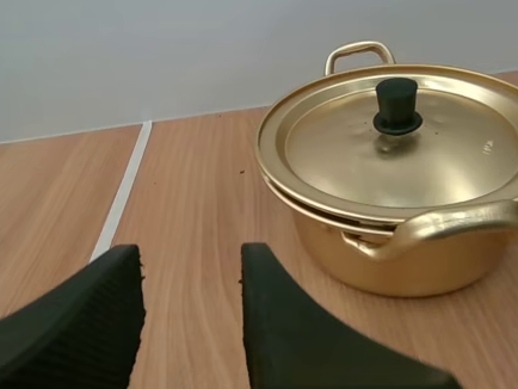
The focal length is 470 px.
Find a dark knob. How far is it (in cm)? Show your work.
Pixel: (396, 118)
Edge pixels: (398, 78), (398, 135)
Size in the image = 135 - 78 = 57 px
Actual size ≈ 3.3 cm
Distance = focal length * actual size / size in the image = 470 * 3.3 / 57 = 27.2 cm
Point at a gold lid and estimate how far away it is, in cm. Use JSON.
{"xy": [487, 143], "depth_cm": 25.0}
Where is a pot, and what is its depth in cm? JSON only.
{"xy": [409, 170], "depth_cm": 24.0}
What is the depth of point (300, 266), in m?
0.296
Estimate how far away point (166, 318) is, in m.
0.278
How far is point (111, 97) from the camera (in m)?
0.494
